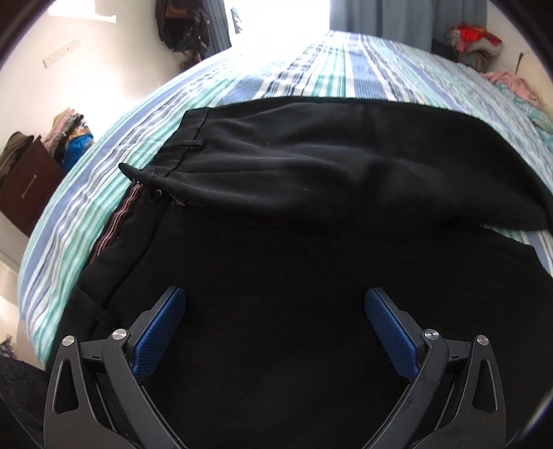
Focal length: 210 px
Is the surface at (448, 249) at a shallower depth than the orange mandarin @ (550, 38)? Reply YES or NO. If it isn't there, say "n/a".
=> n/a
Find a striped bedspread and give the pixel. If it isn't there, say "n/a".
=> (332, 76)
